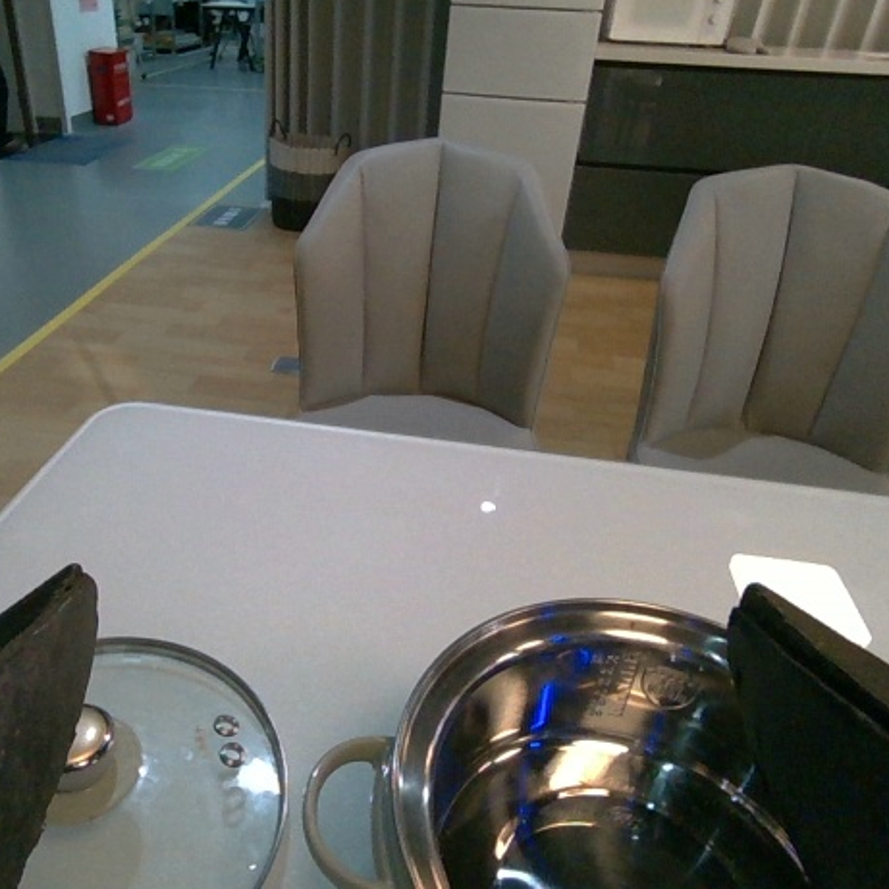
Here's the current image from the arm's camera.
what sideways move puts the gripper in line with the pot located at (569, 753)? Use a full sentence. I need to move sideways to line up with the pot located at (569, 753), and the move is 11.3 cm right.
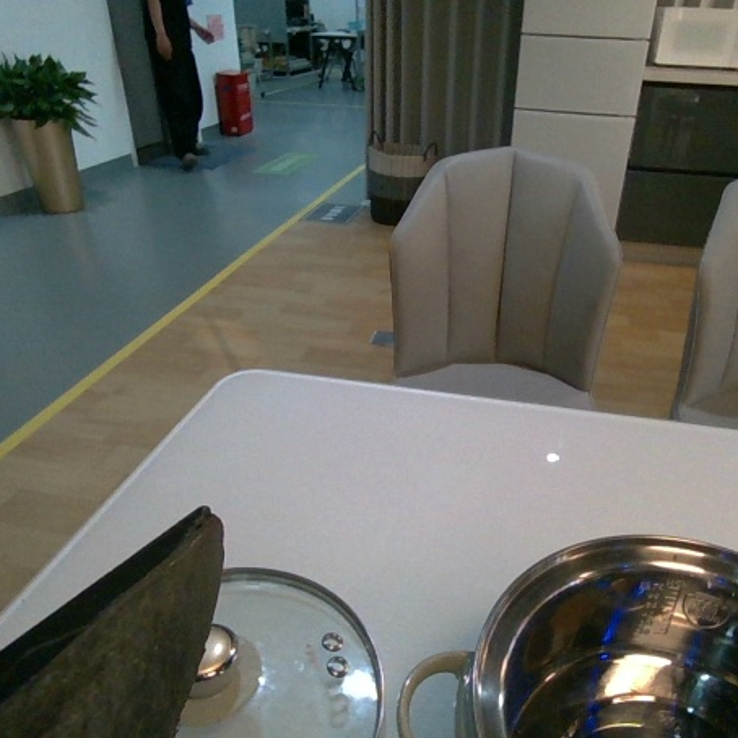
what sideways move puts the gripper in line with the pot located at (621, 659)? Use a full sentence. I need to move sideways to line up with the pot located at (621, 659), and the move is 11.3 cm right.
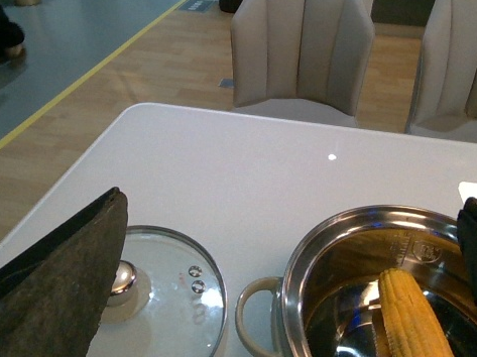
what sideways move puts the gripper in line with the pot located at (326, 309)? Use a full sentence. I need to move sideways to line up with the pot located at (326, 309), and the move is 6.1 cm right.
